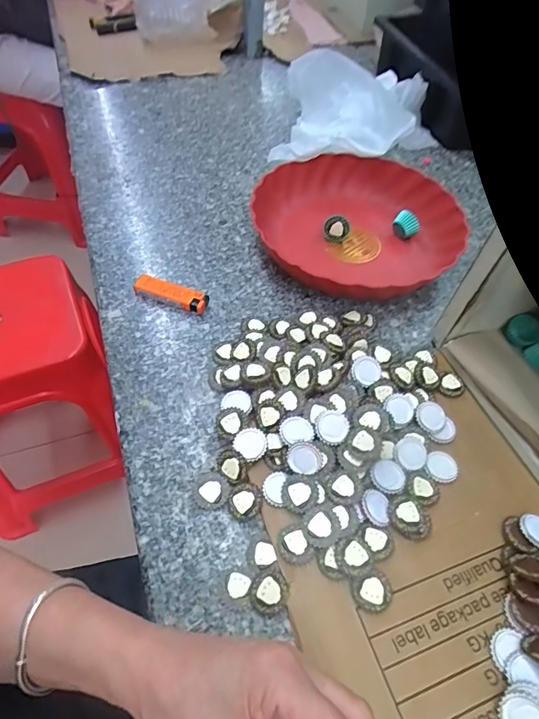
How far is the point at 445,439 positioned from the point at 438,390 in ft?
0.163

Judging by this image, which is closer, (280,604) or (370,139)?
(280,604)

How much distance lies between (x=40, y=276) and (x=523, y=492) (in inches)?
33.07

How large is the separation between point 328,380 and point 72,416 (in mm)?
959

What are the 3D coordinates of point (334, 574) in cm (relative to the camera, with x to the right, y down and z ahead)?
(4.7, 15.3, 31.9)

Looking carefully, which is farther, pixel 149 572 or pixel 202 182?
pixel 202 182

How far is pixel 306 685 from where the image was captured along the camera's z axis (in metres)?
0.216

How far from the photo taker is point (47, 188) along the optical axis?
1826mm

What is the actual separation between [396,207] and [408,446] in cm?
33.9

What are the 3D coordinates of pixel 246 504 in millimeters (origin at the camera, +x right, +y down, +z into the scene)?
(-18, 113, 349)

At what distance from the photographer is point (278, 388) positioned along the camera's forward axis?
0.395 metres

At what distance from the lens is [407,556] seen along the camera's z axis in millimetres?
332

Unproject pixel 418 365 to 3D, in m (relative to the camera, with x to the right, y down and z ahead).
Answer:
(0.140, 0.006, 0.421)

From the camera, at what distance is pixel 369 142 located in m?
0.577

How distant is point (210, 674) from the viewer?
220 mm

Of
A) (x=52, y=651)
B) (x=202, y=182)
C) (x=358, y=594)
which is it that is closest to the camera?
(x=52, y=651)

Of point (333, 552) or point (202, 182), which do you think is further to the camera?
point (202, 182)

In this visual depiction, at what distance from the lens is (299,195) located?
0.582 metres

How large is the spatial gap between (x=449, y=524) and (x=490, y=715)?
116mm

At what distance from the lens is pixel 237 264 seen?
52.1cm

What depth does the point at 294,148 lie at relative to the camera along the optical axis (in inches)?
22.26

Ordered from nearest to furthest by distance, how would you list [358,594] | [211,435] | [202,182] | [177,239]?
[358,594]
[211,435]
[177,239]
[202,182]

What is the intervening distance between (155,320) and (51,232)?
4.521 ft
